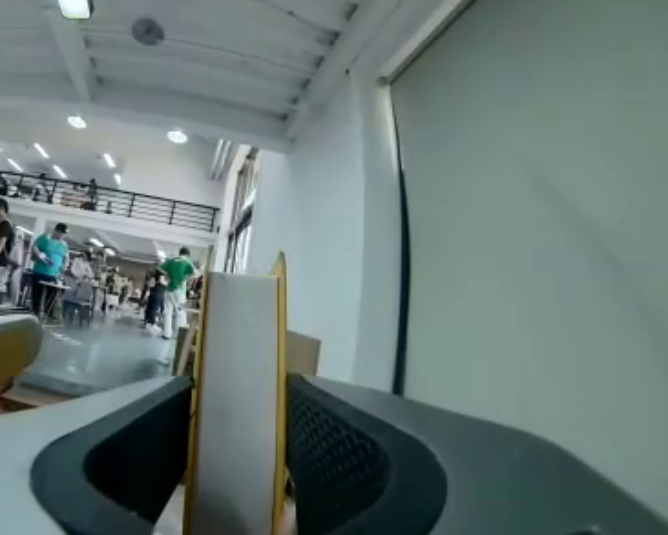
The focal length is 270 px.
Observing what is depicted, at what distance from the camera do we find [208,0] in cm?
109.5

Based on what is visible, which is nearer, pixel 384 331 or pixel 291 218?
pixel 384 331

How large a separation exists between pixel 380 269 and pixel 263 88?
173.8cm

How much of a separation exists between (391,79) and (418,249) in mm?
1061

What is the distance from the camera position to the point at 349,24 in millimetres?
1412

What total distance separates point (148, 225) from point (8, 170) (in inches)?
119.57

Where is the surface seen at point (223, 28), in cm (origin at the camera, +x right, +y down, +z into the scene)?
(-59.8, -157.1, 132.0)

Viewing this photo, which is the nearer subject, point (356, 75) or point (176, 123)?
point (356, 75)

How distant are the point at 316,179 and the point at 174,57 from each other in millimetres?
1435

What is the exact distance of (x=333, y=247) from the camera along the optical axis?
5.202 ft

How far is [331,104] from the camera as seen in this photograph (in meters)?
1.80

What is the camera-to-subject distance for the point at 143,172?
12.105 ft

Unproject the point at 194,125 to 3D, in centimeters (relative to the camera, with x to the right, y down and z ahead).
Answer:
(-112.4, -123.1, 194.4)

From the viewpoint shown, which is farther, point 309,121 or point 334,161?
point 309,121

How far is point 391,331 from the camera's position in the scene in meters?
1.37

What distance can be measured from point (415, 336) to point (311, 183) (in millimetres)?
1236

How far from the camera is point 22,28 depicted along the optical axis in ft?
2.21

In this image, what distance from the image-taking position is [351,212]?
57.36 inches

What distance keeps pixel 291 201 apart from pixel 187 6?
65.28 inches

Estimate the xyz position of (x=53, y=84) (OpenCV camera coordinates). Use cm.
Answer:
(-224.2, -158.7, 121.5)

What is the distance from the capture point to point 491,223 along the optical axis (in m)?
1.05
